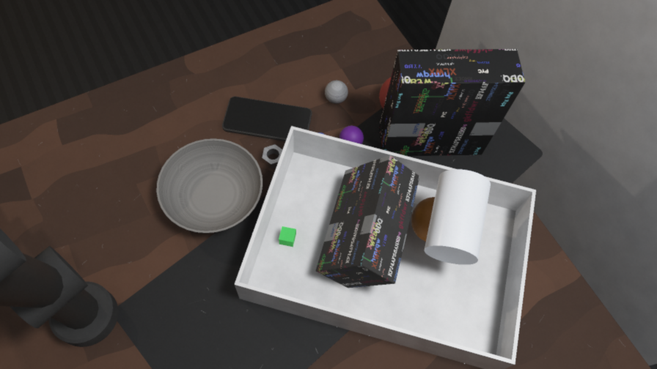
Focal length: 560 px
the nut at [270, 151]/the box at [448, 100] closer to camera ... box
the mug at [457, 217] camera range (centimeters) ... 73.9
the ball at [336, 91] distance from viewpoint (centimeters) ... 94.8
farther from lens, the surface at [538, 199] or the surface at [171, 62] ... surface at [538, 199]
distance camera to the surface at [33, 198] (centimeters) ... 87.7
